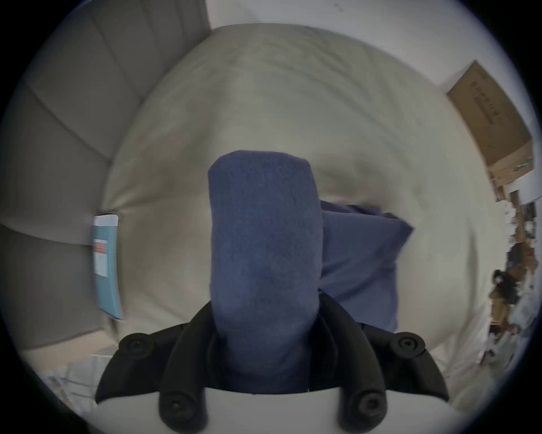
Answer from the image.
the spot at x=291, y=99 depth: 0.217 meters
lens-to-spot at x=192, y=113 distance: 0.217 meters
depth reading for the spot at x=138, y=213: 0.187 meters
